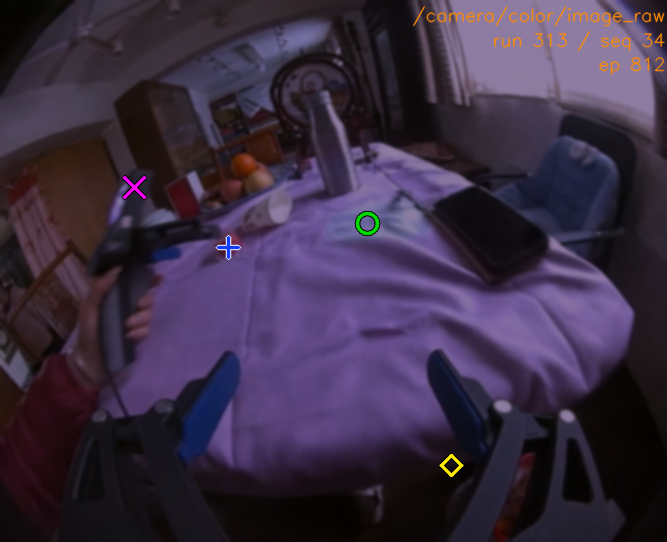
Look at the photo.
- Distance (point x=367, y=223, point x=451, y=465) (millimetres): 315
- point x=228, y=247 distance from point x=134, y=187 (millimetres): 220
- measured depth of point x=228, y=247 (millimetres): 403
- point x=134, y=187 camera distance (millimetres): 187
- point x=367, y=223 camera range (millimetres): 361
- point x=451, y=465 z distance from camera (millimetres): 129
